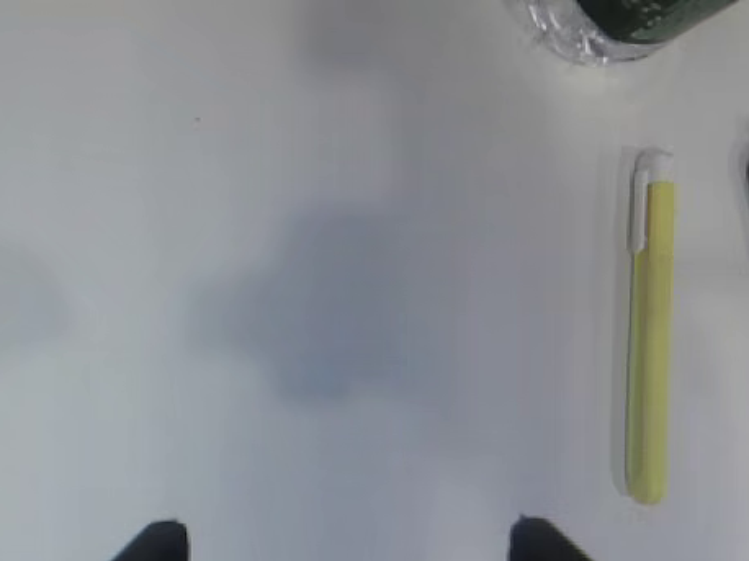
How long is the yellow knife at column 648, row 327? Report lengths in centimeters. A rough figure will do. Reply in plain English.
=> Probably 13 cm.
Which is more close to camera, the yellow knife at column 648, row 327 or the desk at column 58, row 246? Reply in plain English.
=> Going with the desk.
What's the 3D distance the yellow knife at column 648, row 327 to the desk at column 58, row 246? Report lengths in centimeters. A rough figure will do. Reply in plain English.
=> Somewhere around 21 cm.
